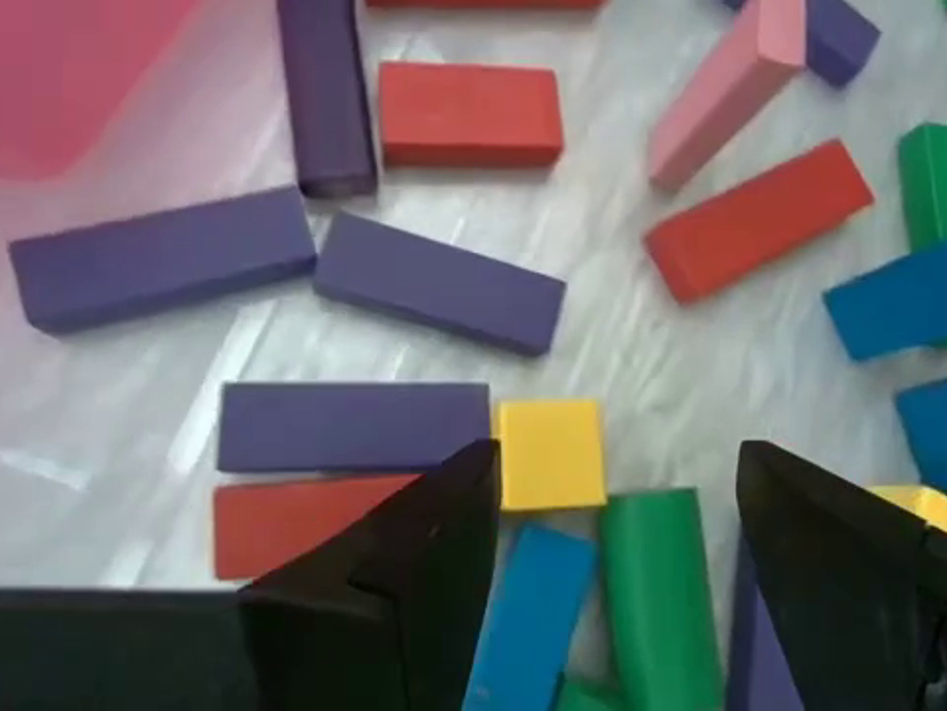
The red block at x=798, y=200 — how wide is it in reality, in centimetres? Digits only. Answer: 3.0
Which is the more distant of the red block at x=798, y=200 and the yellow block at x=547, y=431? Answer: red block
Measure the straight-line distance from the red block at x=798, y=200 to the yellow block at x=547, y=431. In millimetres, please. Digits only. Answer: 134
